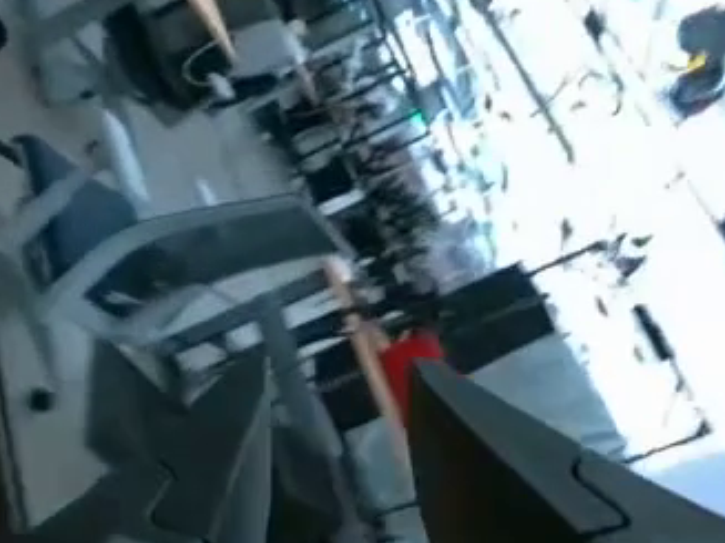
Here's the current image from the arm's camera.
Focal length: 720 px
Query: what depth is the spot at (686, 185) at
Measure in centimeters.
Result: 408
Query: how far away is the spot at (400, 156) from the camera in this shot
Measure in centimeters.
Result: 469
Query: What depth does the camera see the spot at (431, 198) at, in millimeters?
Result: 4603
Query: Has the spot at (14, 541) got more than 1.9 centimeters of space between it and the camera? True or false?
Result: true
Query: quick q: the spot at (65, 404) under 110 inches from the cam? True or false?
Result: true
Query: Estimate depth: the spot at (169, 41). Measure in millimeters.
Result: 3149
